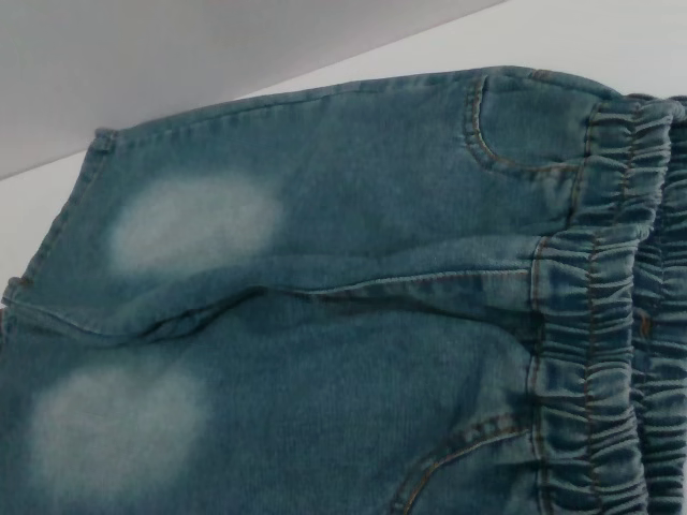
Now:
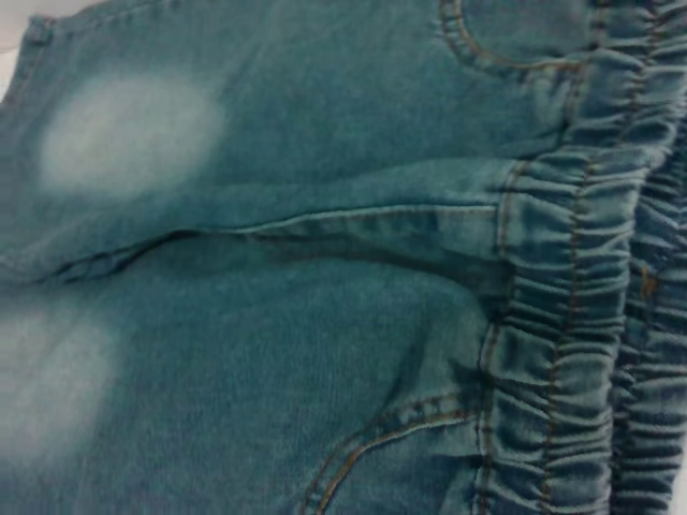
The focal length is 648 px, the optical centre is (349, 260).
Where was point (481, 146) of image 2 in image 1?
[505, 228]
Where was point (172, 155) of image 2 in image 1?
[237, 242]
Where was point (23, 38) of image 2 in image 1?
[89, 147]
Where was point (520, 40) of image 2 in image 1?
[528, 150]
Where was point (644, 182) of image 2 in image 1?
[637, 250]
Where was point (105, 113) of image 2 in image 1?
[172, 209]
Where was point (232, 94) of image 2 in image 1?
[288, 193]
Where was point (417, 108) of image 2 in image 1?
[449, 201]
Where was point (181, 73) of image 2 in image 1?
[241, 176]
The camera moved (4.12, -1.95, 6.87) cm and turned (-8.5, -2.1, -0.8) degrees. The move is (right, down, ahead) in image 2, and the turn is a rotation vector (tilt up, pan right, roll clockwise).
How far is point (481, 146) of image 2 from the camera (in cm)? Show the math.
In image 1: (505, 228)
Lens distortion: small
Without the rotation = (505, 228) rotated by (8.5, 2.1, 0.8) degrees = (535, 132)
Shift in x = 535 - 481 = 54 px
Pixels from centre = 535 - 349 = 186 px
Depth = (focal length · move right - pixels from centre · move ahead) / shift = (648 · 4.12 - 186 · 6.87) / 54 = (2669.76 - 1277.82) / 54 = 1391.94 / 54 = 25.8 cm
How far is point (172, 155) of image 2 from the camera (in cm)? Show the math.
In image 1: (237, 242)
Lens distortion: small
Without the rotation = (237, 242) rotated by (8.5, 2.1, 0.8) degrees = (261, 144)
Shift in x = 261 - 172 = 89 px
Pixels from centre = 261 - 349 = -88 px
Depth = (focal length · move right - pixels from centre · move ahead) / shift = (648 · 4.12 - (-88) · 6.87) / 89 = (2669.76 - (-604.56)) / 89 = 3274.32 / 89 = 36.8 cm
